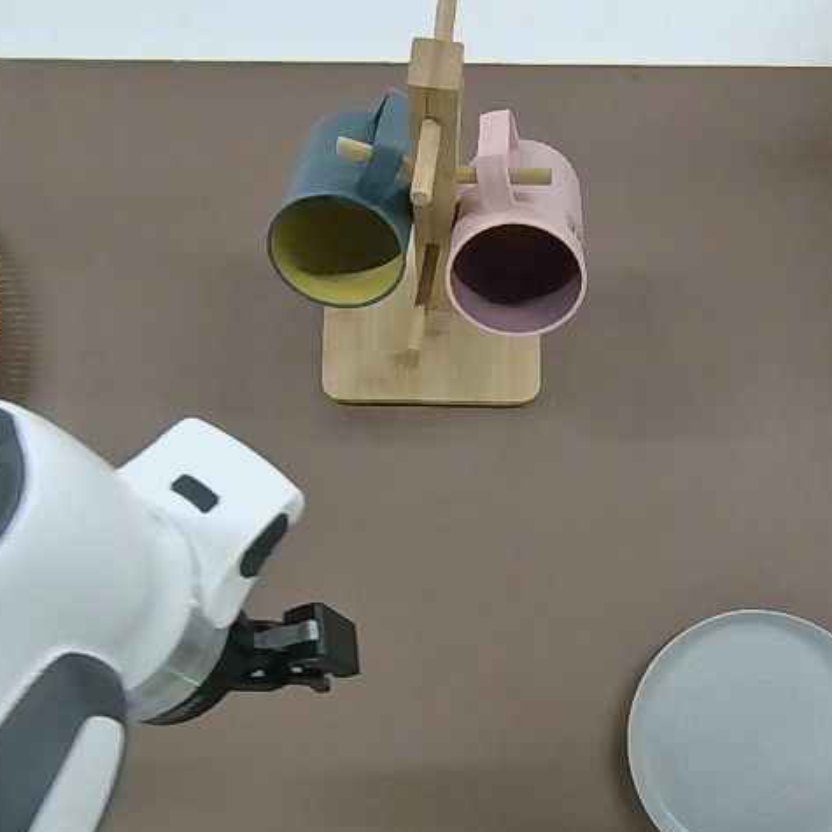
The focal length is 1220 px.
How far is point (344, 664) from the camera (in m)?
0.605
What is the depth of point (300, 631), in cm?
57.7
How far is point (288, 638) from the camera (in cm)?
57.8
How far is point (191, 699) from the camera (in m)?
0.534
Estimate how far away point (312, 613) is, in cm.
58.1
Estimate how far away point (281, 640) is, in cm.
57.9
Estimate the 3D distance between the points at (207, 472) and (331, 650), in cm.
12.7
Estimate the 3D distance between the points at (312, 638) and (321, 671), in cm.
5.5
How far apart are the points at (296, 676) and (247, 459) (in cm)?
15.2
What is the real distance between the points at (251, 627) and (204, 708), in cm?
4.4
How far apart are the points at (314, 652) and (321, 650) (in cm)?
0.4
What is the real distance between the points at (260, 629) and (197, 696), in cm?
6.0
